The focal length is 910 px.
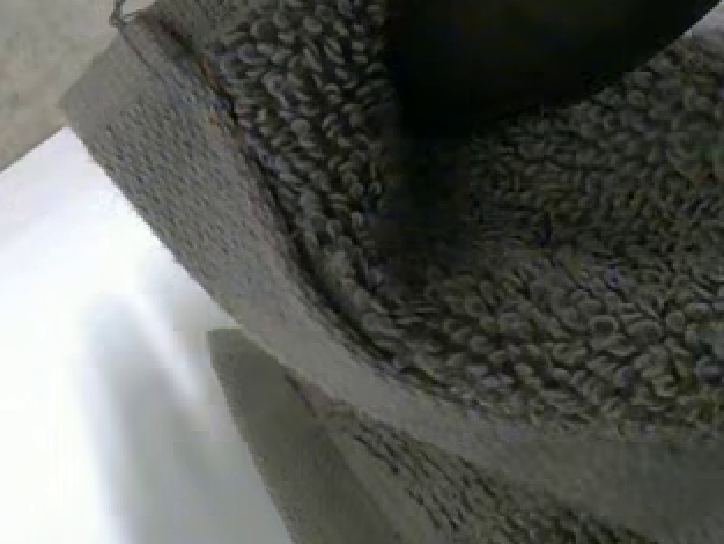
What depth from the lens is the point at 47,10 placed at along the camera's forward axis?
0.569m

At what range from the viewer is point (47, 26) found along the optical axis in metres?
0.573

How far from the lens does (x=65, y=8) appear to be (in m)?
0.572

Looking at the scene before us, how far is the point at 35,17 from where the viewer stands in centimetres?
56.8
